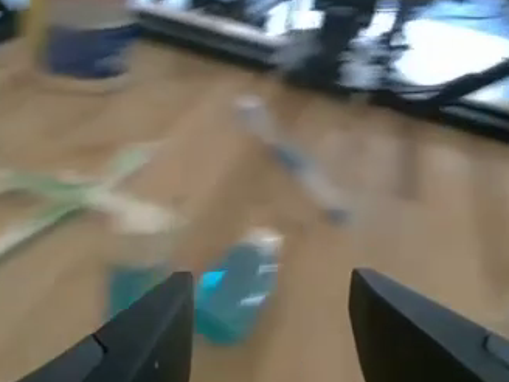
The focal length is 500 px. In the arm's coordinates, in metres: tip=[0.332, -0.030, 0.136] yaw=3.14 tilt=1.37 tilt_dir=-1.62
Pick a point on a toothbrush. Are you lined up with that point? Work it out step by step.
Toothbrush: at (253, 114)
Spot straight below the gripper: below the picture
Error right in the picture ~ 0.041 m
Error up in the picture ~ 0.422 m
Picture right, in the arm's axes = (cos(yaw), sin(yaw)) = (cos(3.14), sin(3.14)) = (-1.000, 0.002)
Picture up, in the arm's axes = (-sin(yaw), cos(yaw)) = (-0.002, -1.000)
Move = error right * picture right + error up * picture up = 0.041 * (-1.000, 0.002) + 0.422 * (-0.002, -1.000) = (-0.042, -0.422) m
Goal = tip + move = (0.332, -0.030) + (-0.042, -0.422) = (0.290, -0.452) m
Distance to move = sqrt((-0.042)**2 + (-0.422)**2) = 0.424 m
Lined up (within 0.02 m)? 0.424 >= 0.02, so no
